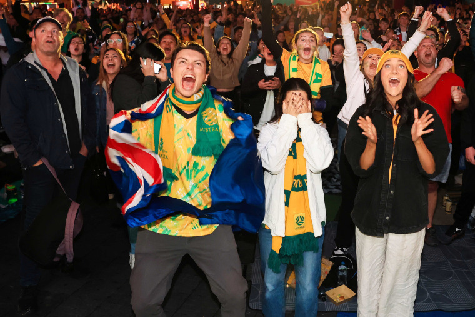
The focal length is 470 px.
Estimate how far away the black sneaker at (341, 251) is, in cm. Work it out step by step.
Opposite edges: (332, 253), (347, 253)
Actual size parallel to the image plane ≈ 15.5 cm
Apparent size = 347 - 332 = 15 px
Distance = focal length · actual size / apparent size = 470 · 15.5 / 15 = 485.7 cm
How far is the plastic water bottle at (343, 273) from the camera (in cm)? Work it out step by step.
Opposite edges: (342, 261), (342, 285)
Actual size parallel to the image plane ≈ 21.5 cm
Apparent size = 285 - 261 = 24 px
Distance = focal length · actual size / apparent size = 470 · 21.5 / 24 = 421.0 cm
